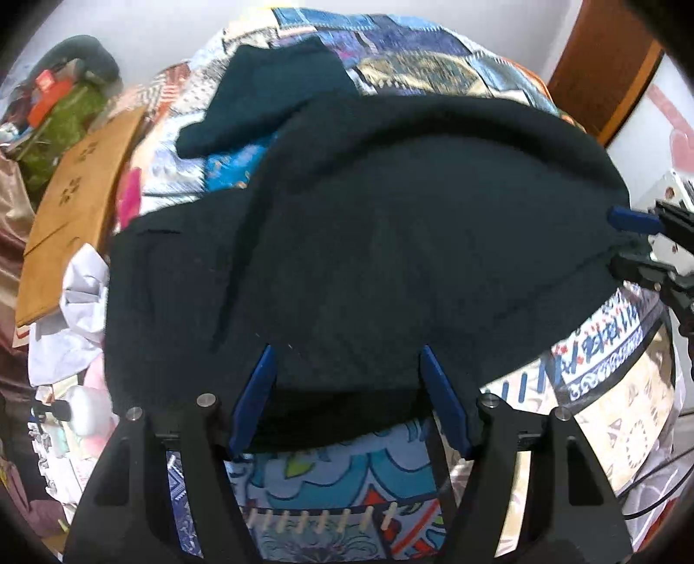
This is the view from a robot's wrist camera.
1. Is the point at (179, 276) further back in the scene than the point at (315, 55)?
No.
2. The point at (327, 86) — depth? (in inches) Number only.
10.5
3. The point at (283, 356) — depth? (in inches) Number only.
5.0
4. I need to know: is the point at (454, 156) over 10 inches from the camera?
No.
